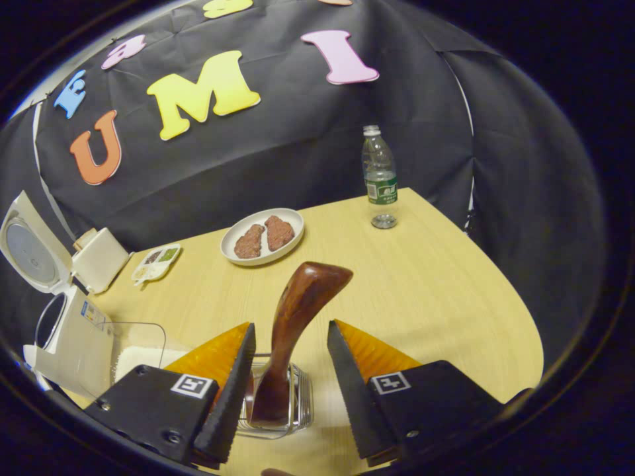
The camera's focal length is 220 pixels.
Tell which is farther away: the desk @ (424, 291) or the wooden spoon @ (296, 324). It's the desk.
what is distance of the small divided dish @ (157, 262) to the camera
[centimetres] 48.7 centimetres from the camera.
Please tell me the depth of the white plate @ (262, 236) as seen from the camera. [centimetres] Maybe 50.6 centimetres.
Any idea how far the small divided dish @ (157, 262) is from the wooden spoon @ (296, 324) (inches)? About 23.1 inches, straight-line.
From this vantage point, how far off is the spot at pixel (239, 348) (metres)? About 0.101 metres.
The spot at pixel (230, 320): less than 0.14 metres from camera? No
